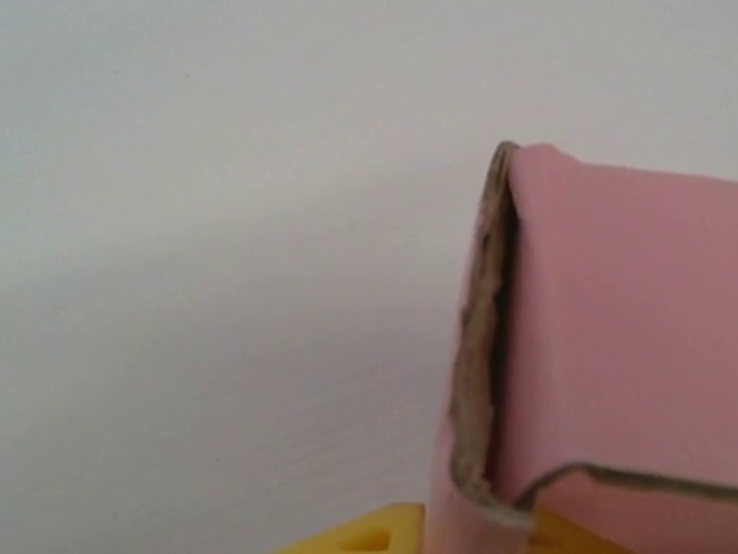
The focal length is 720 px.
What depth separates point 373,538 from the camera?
0.08 meters

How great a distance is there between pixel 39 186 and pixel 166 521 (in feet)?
0.34

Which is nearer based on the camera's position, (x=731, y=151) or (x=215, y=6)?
(x=731, y=151)

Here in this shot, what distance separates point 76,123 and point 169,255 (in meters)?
0.06

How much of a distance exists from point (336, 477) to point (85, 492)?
49 mm

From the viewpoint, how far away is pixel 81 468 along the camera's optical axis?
15.0 cm

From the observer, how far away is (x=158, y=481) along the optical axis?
14.7cm

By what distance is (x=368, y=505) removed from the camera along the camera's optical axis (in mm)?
142

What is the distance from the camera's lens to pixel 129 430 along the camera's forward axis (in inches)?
6.09

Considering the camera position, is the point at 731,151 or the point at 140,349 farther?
the point at 731,151

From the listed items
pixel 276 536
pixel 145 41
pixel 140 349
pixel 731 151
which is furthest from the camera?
pixel 145 41

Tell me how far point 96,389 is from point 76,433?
0.034ft

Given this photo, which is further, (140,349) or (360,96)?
(360,96)

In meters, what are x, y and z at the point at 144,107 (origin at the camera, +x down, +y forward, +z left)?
(-0.050, 0.217, 0.065)

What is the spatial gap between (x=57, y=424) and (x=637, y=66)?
0.634 feet

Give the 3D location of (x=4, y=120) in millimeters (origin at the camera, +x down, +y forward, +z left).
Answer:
(-45, 215, 103)

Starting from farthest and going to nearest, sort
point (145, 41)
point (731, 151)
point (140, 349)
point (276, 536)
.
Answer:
point (145, 41)
point (731, 151)
point (140, 349)
point (276, 536)

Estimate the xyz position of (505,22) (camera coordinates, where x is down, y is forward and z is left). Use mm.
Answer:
(-86, 241, -47)

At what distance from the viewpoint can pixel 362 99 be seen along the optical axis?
0.712 feet

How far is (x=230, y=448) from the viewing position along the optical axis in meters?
0.15

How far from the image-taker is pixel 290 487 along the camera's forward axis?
145 millimetres

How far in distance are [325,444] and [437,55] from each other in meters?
0.14

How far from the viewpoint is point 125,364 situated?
0.539 feet
